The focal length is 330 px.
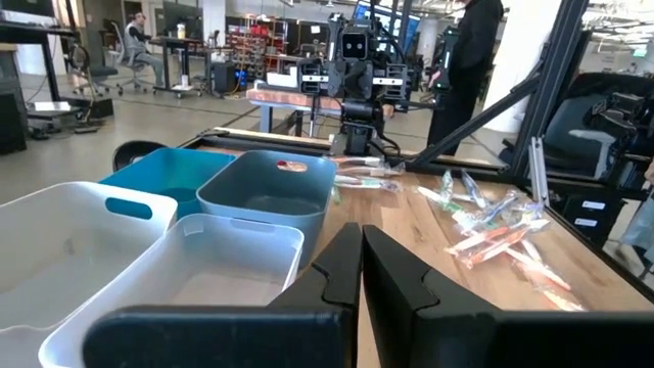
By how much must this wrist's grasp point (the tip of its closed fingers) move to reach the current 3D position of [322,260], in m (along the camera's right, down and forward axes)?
(-0.012, -0.002, -0.032)

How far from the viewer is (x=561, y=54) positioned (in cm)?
67.4

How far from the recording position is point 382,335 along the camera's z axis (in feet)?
0.257

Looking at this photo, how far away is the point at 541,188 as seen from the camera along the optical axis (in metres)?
0.698

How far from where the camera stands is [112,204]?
0.391m

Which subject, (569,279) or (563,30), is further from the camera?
(563,30)

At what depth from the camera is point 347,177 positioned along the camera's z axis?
711 millimetres

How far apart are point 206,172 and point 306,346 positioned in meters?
0.609

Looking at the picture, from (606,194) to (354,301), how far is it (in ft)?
3.211

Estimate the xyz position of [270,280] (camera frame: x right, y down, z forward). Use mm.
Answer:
(-71, 114, 401)

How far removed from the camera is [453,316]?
0.153 feet

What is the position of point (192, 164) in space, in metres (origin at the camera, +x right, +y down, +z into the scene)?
(-0.249, -0.041, 0.602)

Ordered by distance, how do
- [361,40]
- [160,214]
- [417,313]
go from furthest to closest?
1. [361,40]
2. [160,214]
3. [417,313]

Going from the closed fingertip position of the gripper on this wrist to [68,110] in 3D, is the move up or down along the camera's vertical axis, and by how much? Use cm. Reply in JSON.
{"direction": "up", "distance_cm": 73.9}

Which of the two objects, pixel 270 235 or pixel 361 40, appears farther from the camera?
pixel 361 40

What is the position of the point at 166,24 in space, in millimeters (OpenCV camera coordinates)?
(-2178, -2170, 4381)

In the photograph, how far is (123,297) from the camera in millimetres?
277

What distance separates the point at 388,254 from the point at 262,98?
1.773 metres

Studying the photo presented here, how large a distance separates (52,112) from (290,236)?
3.740 metres

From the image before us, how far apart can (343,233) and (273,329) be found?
64 millimetres

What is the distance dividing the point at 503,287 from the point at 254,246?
12.11 inches

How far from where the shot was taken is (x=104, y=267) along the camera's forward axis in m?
0.388

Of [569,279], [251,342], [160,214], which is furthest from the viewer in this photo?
[569,279]

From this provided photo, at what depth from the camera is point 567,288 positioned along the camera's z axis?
414 mm

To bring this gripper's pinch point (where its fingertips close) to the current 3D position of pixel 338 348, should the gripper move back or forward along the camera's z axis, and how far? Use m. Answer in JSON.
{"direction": "back", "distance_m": 0.074}

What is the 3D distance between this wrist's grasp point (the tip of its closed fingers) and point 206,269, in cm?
34.6

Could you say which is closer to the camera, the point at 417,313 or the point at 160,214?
the point at 417,313
